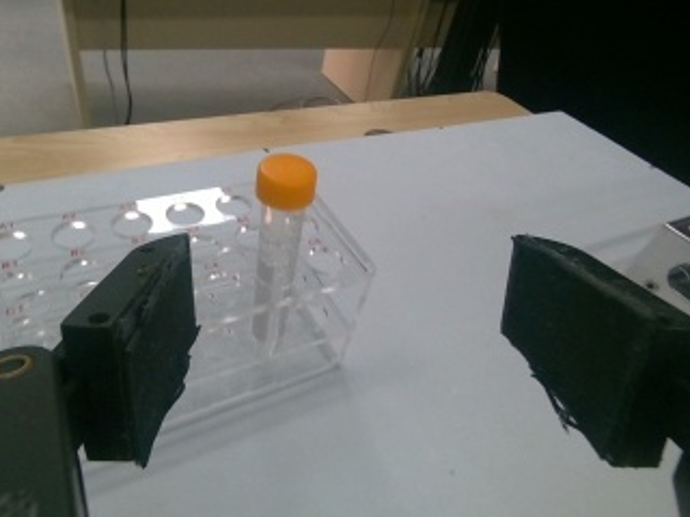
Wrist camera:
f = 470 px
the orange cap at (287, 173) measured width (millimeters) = 20
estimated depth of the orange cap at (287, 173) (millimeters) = 161
